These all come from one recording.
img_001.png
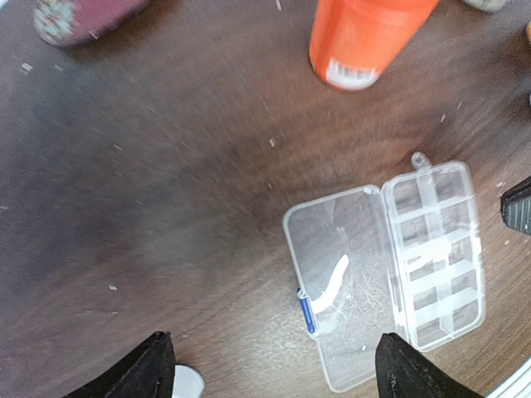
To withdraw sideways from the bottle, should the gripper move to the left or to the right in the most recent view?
Left

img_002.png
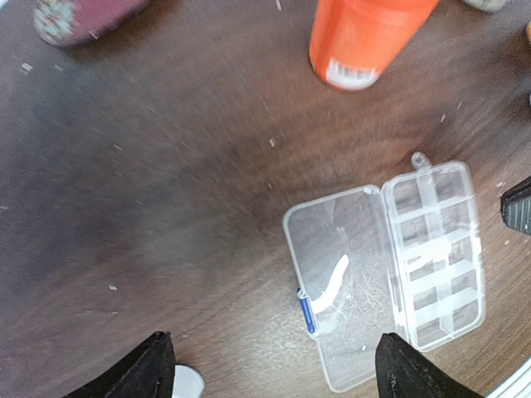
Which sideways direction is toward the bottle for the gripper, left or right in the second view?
Right

